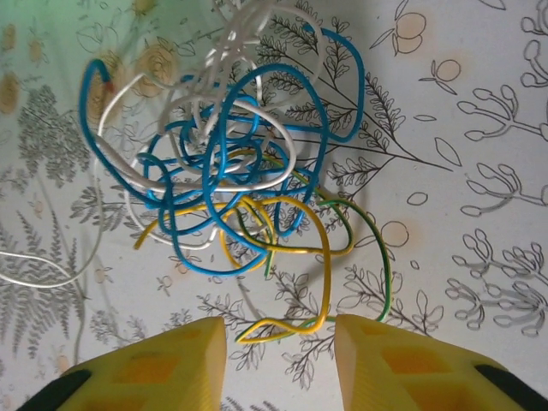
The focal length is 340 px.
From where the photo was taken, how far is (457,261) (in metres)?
0.10

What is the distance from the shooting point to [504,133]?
98mm

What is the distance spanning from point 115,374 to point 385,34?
124mm

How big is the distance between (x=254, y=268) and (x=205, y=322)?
0.05m

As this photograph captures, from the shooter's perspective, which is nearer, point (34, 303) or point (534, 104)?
point (534, 104)

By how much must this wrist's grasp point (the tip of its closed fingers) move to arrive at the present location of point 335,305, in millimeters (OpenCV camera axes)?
(20, 1, 28)

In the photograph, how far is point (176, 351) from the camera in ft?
0.23

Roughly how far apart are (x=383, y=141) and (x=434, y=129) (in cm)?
1.6

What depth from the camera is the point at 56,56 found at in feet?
0.68

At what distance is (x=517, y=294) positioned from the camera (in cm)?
9.6

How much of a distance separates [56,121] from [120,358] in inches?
7.58

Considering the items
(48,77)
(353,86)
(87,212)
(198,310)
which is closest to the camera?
(353,86)

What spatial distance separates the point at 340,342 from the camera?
0.291ft

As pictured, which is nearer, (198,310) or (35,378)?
(198,310)

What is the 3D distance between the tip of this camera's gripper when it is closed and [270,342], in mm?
45

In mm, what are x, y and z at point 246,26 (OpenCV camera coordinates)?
(-12, -73, 136)

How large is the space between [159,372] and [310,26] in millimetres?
123

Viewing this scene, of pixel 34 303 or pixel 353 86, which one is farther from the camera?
pixel 34 303

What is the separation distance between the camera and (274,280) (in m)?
0.13

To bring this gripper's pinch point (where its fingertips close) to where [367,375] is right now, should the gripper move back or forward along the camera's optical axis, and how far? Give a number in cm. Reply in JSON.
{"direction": "back", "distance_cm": 2.9}

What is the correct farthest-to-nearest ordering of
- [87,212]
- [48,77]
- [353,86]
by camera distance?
[48,77], [87,212], [353,86]

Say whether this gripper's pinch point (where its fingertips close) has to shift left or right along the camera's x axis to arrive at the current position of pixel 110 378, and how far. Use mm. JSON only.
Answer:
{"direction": "left", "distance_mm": 32}

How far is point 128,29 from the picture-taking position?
0.575 ft

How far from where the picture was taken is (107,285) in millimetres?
182

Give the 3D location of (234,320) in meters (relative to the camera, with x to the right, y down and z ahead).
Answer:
(-0.018, 0.049, 0.142)

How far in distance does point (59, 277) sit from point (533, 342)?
0.23 m

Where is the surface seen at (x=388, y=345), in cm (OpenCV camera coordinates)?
(2.4, 3.0, 7.2)
